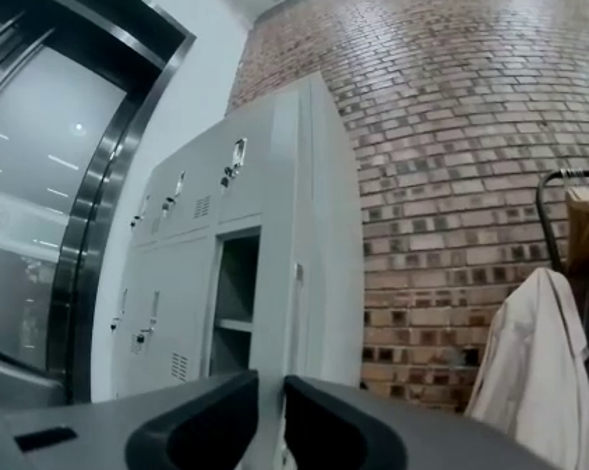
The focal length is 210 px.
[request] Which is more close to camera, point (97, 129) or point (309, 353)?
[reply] point (309, 353)
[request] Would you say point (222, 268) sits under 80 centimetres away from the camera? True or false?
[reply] True
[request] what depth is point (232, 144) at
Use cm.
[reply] 61.9
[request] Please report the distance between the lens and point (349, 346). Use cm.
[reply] 47.8
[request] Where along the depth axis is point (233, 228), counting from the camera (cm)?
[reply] 48.5
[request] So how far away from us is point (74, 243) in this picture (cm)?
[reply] 70.4
